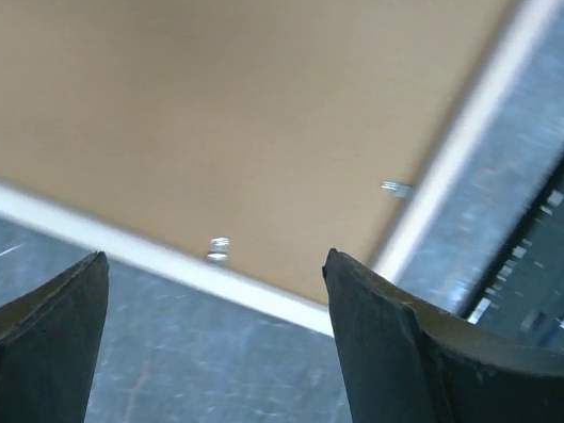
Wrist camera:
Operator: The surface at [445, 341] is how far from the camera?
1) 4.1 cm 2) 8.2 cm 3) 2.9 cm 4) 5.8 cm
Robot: 2) 8.2 cm
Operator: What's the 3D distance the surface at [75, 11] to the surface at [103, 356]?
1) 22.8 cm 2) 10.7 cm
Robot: 1) 22.8 cm
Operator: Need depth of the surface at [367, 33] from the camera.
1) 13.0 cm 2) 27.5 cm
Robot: 2) 27.5 cm
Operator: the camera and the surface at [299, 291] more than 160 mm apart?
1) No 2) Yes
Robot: 2) Yes
